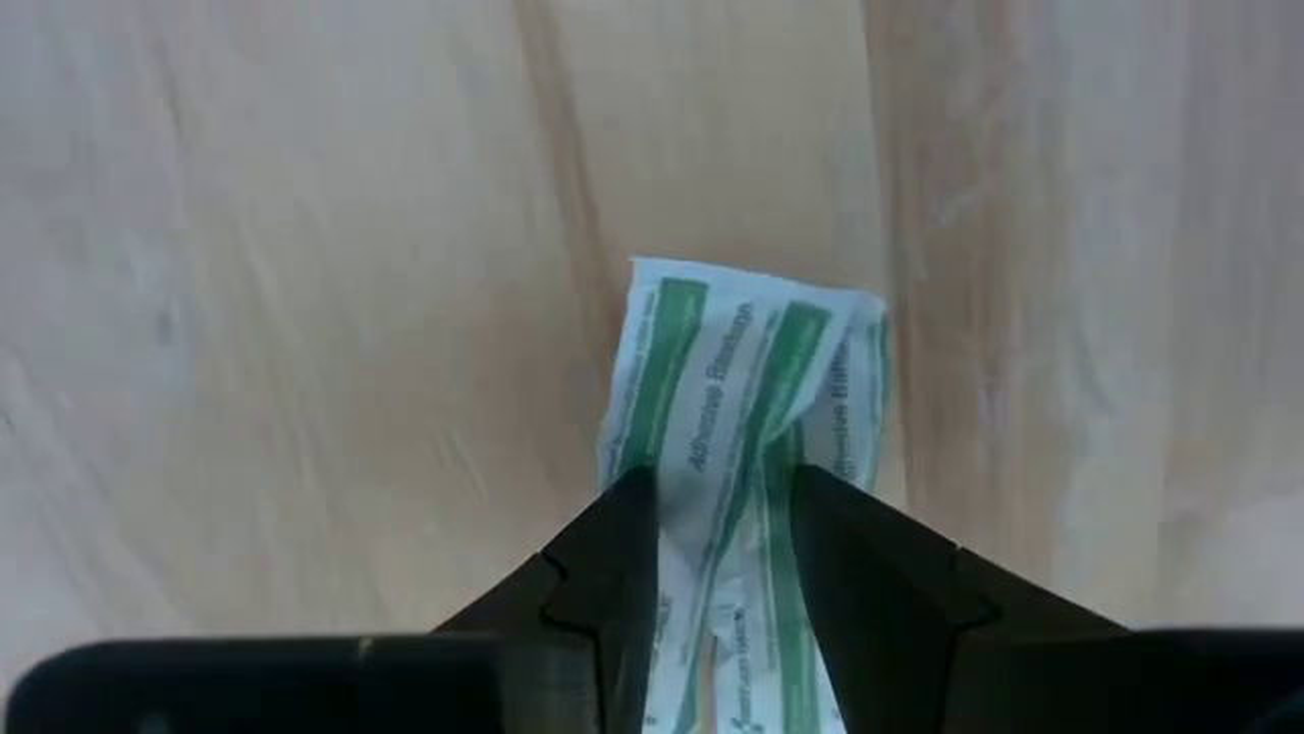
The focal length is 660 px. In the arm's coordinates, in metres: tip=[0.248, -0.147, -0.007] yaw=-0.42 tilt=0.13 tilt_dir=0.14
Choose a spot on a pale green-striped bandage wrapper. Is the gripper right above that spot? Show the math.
Pale green-striped bandage wrapper: pixel (744, 378)
Spot straight below the gripper: (718, 488)
Gap right in the image ~ 0.002 m
Gap up in the image ~ 0.020 m
Image right, in the arm's axes = (cos(yaw), sin(yaw)) = (cos(-0.42), sin(-0.42)) = (0.913, -0.408)
Image up, in the arm's axes = (-sin(yaw), cos(yaw)) = (0.408, 0.913)
Move = gap right * image right + gap up * image up = 0.002 * (0.913, -0.408) + 0.020 * (0.408, 0.913) = (0.010, 0.017) m
New position = tip + move = (0.248, -0.147) + (0.010, 0.017) = (0.258, -0.130) m
Distance to move = sqrt(0.010**2 + 0.017**2) = 0.01972 m
Lined up (within 0.02 m)? 0.01972 < 0.02, so yes
